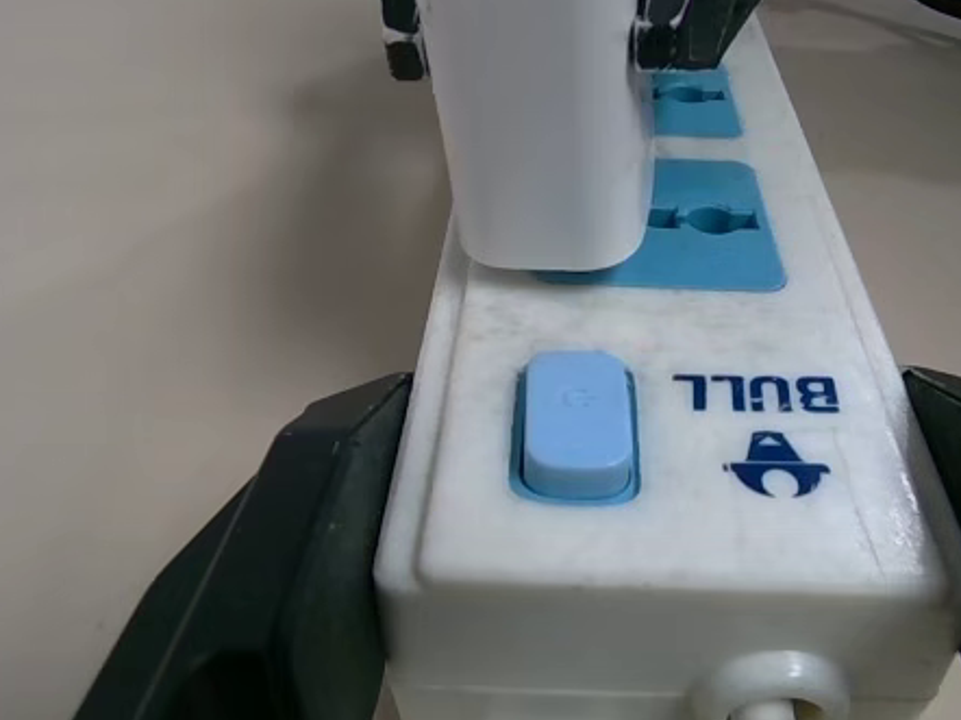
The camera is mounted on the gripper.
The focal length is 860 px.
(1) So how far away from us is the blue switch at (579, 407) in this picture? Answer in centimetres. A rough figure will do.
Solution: ~9 cm
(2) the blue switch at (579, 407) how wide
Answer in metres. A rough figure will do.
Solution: ~0.01 m
